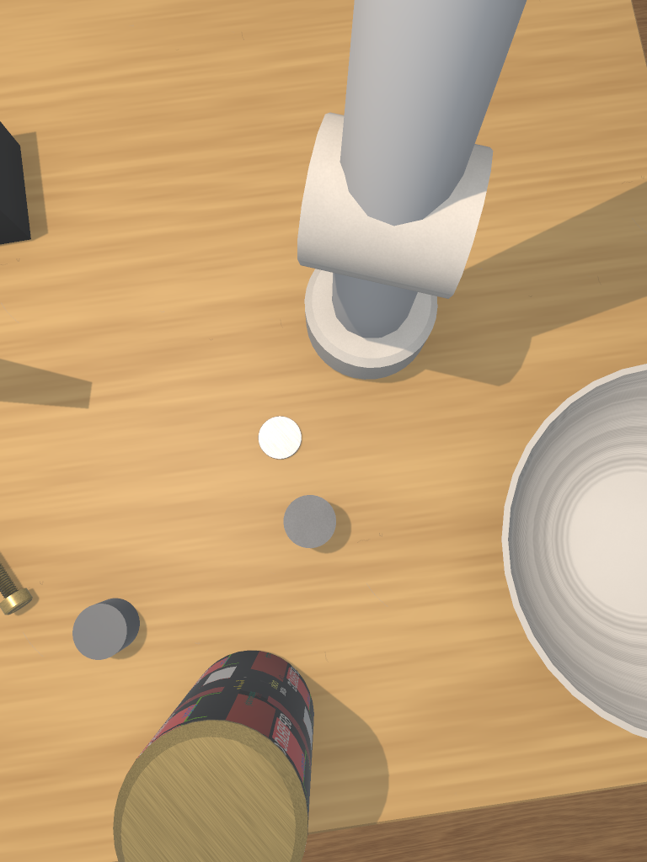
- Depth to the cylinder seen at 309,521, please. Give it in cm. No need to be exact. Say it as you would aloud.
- thirty-one centimetres
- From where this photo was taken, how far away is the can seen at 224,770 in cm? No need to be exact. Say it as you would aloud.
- twenty-one centimetres
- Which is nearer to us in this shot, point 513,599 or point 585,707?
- point 513,599
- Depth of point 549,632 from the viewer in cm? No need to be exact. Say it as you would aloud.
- thirty centimetres
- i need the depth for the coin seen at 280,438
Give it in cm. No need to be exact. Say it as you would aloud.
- thirty-four centimetres
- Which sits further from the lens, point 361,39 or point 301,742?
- point 301,742
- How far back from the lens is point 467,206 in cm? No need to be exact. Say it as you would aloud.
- twenty centimetres
